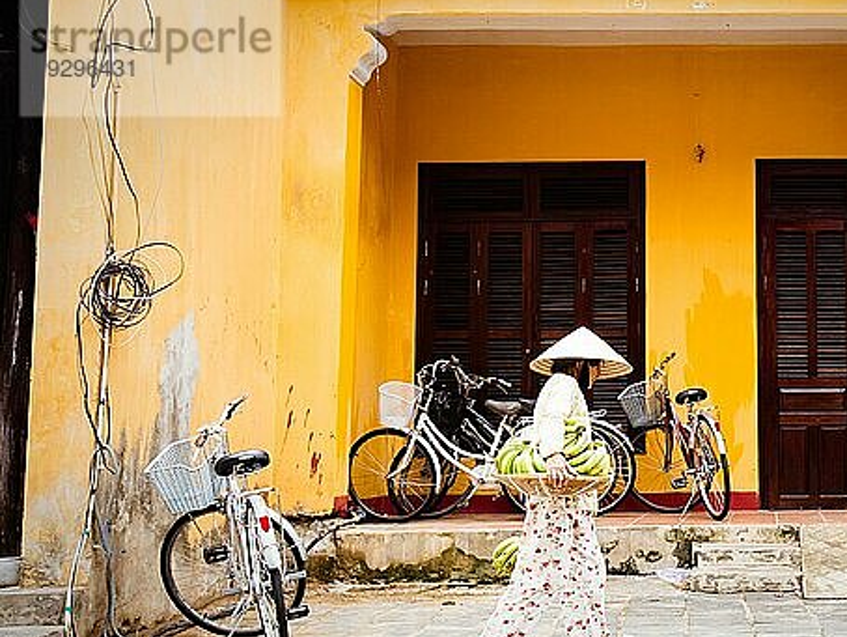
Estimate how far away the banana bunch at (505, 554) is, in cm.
552.3
